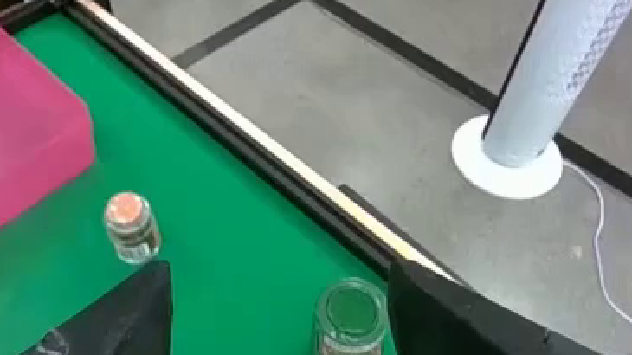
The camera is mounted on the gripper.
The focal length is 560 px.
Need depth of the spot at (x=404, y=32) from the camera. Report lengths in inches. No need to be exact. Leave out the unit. 81
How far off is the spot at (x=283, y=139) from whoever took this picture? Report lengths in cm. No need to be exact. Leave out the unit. 172
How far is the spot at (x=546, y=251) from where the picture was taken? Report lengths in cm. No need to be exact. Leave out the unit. 153
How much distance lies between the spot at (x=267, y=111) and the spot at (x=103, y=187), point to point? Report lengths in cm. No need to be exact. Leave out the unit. 128
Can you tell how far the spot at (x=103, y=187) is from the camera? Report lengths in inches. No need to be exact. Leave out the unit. 21
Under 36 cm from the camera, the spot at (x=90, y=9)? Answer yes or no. No
